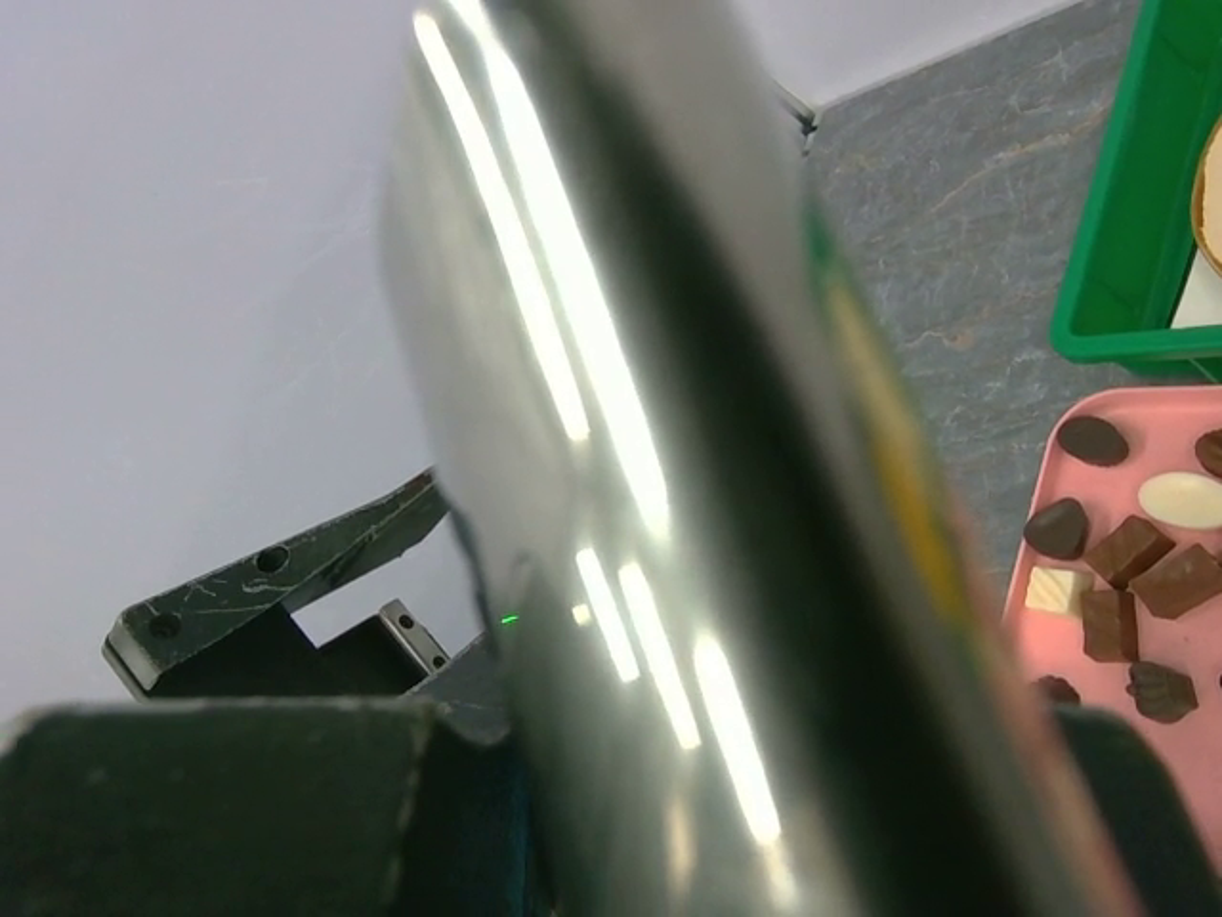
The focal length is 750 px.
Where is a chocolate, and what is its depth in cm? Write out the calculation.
Position in the image: (1135, 545)
Edges: (1099, 576), (1156, 528)
Size in the image = √((1156 - 1099)² + (576 - 528)²) = 75 px
Physical size ≈ 3.5 cm
Distance from the camera = focal length · physical size / size in the image = 750 · 3.5 / 75 = 35.0 cm
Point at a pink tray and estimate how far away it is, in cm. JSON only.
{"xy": [1159, 421], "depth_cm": 38.9}
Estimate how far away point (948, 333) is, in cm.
53.4
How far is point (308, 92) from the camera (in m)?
0.612
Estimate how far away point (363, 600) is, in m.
0.682
